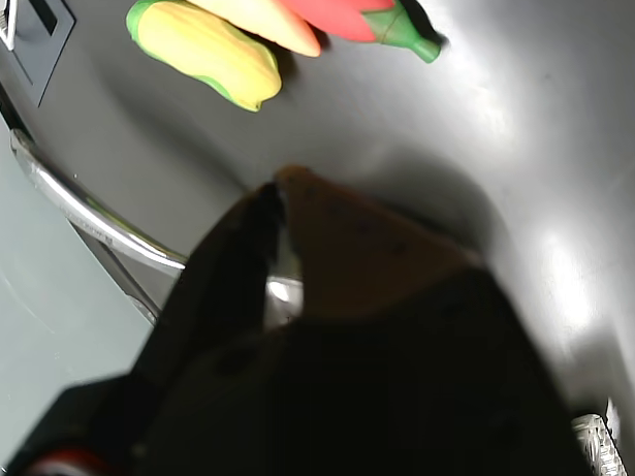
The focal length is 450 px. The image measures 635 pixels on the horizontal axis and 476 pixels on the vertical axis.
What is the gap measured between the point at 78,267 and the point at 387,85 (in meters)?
0.443

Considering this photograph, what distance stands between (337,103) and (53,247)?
42.1 centimetres

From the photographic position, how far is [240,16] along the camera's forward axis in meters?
0.234

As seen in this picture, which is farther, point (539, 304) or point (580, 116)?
point (539, 304)

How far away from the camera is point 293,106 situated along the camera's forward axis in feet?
0.954

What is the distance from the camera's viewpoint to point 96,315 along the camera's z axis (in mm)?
498

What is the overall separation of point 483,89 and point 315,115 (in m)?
0.113

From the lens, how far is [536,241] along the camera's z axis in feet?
0.880

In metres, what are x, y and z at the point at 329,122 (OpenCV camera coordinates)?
(0.008, -0.076, 0.287)

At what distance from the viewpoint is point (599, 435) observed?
0.327m

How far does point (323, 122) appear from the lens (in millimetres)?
289

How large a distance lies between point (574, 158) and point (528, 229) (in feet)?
0.201

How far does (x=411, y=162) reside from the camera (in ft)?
0.914

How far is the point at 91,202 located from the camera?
0.275 m

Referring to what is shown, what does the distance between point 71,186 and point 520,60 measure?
302 millimetres

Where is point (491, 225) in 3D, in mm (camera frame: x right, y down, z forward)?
(116, -8, 278)

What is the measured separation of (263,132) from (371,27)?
5.12 inches

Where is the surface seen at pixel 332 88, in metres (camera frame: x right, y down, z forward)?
(0.010, -0.095, 0.271)

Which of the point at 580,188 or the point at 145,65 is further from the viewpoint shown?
the point at 145,65

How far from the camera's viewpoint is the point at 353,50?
249 millimetres
